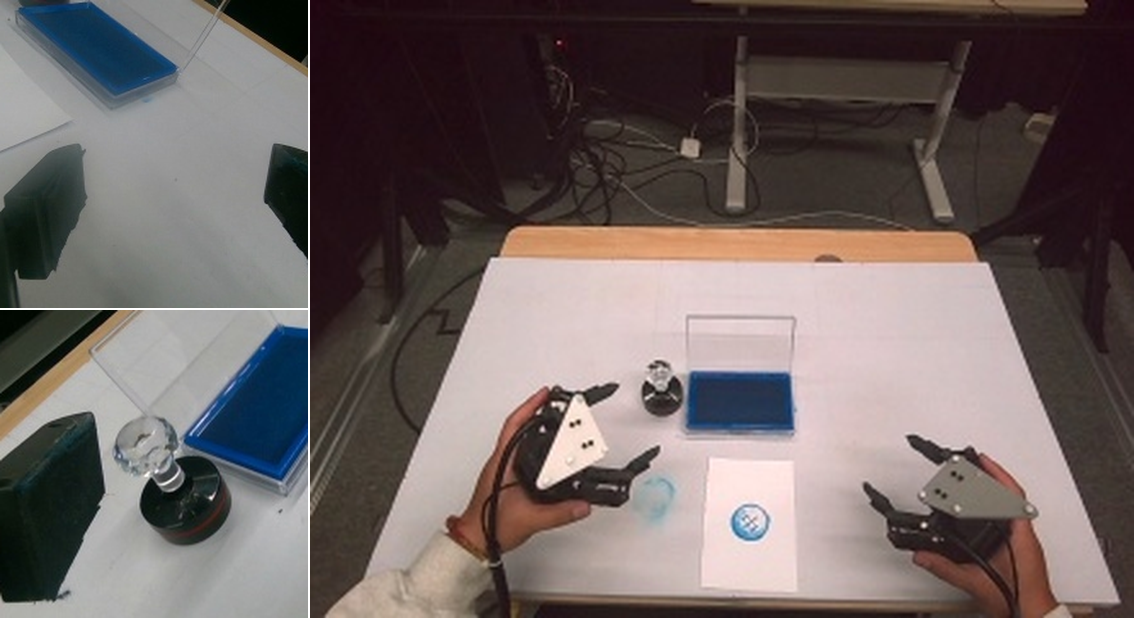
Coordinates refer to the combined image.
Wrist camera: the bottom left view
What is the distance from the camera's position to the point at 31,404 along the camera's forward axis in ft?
1.567

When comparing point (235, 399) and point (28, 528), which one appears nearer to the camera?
point (28, 528)

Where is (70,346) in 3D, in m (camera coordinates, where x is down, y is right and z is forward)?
(-0.548, -0.377, 1.809)

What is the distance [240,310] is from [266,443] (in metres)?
0.121

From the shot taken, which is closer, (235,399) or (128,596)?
(128,596)

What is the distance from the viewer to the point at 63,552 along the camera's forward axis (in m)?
0.087

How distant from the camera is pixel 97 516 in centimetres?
27.7

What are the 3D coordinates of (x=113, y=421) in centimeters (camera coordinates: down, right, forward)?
(-3.8, -3.5, 34.3)

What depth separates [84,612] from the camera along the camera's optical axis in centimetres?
23.1

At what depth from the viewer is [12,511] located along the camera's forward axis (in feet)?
0.241

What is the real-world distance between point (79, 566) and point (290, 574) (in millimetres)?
138

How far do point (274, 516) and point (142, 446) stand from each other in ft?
0.284

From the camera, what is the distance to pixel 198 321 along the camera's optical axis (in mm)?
267

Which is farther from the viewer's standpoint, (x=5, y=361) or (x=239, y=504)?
(x=5, y=361)

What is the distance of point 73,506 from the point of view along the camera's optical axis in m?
0.092

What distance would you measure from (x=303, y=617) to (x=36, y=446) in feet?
0.476

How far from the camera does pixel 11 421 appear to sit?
471 millimetres

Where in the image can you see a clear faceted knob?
(145, 443)
